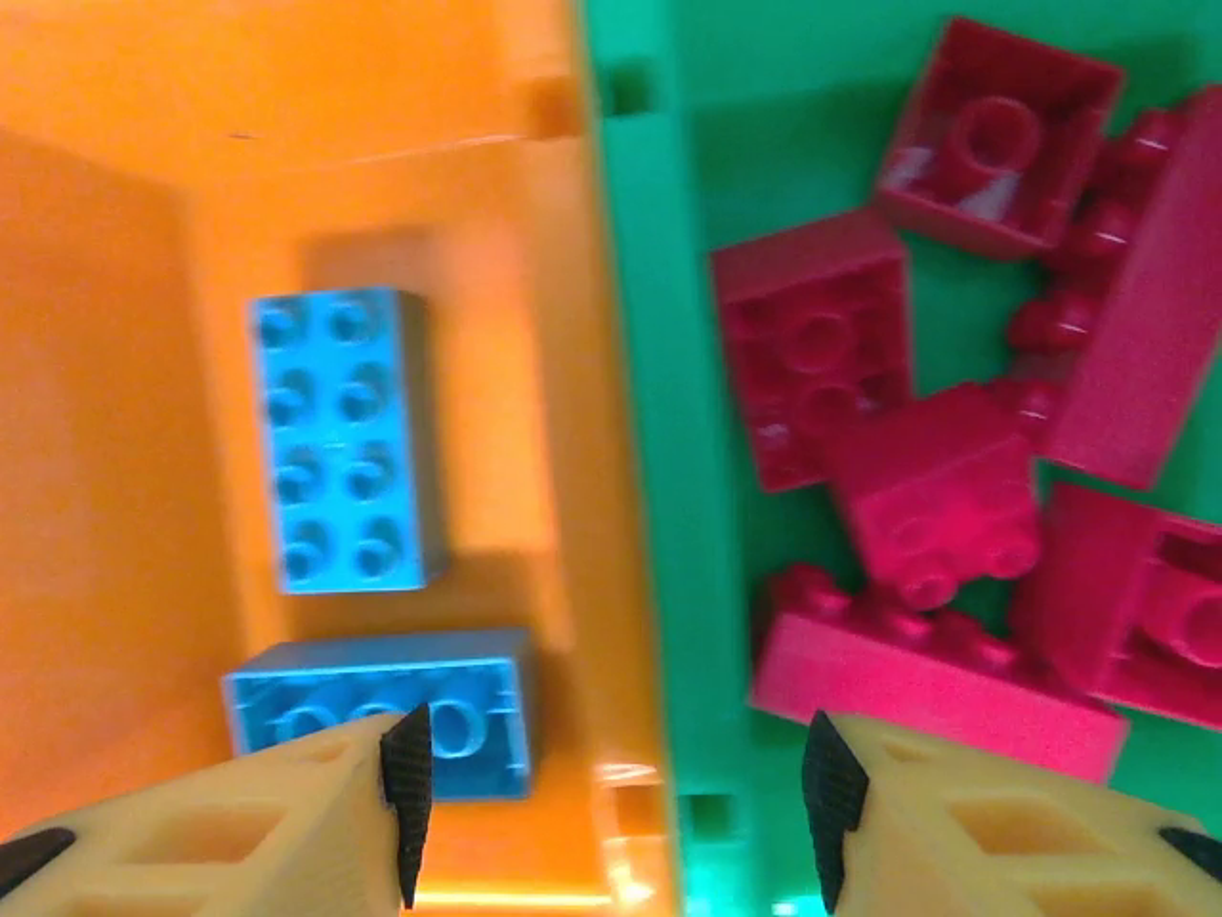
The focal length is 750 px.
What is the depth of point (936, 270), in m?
0.159
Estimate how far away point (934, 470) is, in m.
0.141
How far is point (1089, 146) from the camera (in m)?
0.138
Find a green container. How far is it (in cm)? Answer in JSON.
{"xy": [749, 109], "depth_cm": 15.8}
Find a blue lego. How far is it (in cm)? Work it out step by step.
Pixel: (340, 352)
Edges: (336, 290), (363, 591)
Size in pixels = √((363 - 336)² + (591 - 290)²) = 302 px
True size ≈ 6.8 cm
Distance from the camera = focal length × true size / size in pixels = 750 × 6.8 / 302 = 16.9 cm
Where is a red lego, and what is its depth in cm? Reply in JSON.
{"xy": [999, 134], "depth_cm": 14.2}
